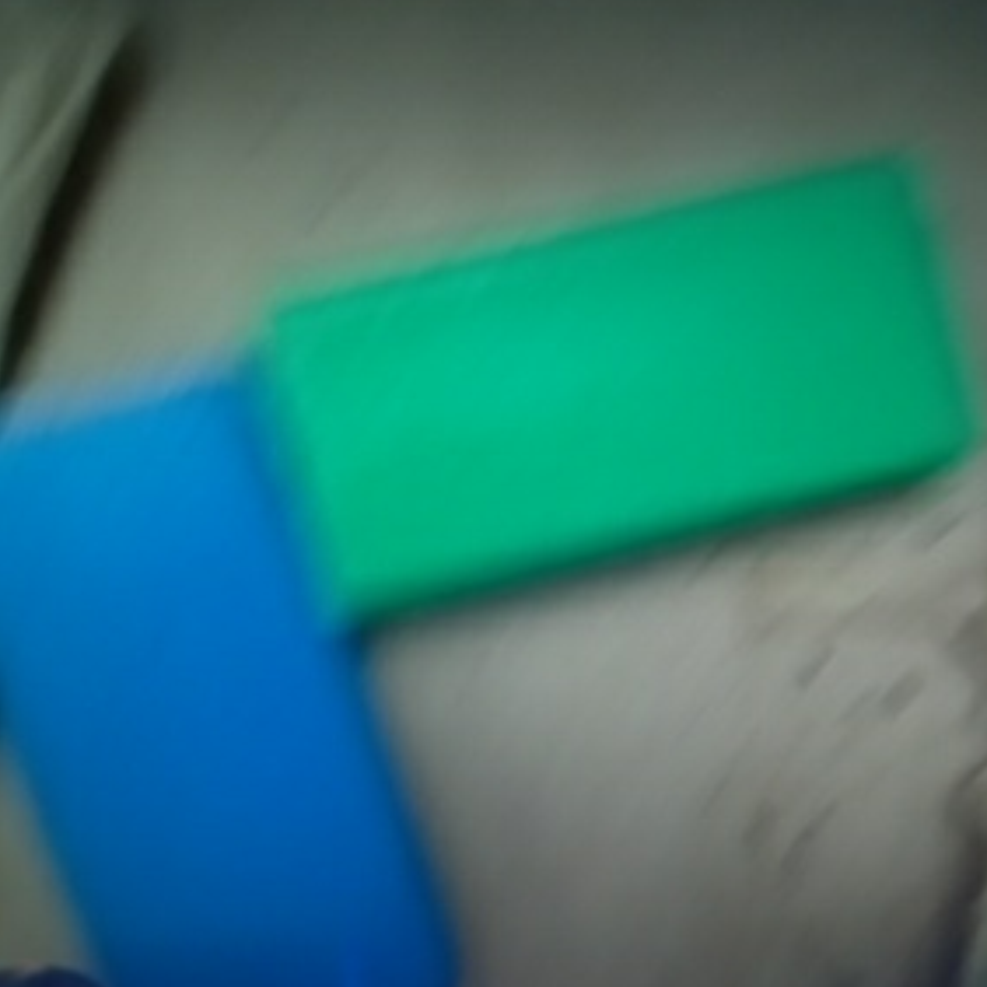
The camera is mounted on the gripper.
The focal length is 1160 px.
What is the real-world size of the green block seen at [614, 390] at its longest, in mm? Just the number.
60
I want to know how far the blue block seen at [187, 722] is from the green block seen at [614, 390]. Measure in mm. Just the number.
45
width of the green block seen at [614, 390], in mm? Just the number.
28
